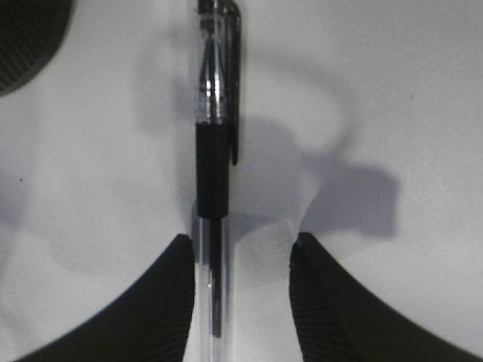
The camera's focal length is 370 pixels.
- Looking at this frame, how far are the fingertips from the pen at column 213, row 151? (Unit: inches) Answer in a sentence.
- The pen at column 213, row 151 sits 1.3 inches from the gripper's fingertips.
